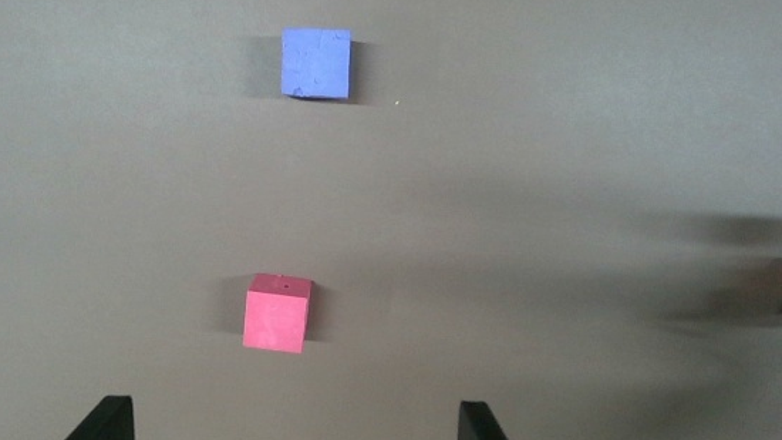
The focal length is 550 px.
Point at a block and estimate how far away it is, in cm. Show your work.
Position in the image: (316, 53)
Opposite edges: (314, 98), (317, 29)
Apparent size = √((317 − 314)² + (98 − 29)²) = 69 px
True size ≈ 6.0 cm
Depth = focal length × true size / apparent size = 550 × 6.0 / 69 = 47.8 cm
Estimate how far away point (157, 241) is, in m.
0.591
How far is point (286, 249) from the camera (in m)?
0.589
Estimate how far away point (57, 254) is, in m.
0.596
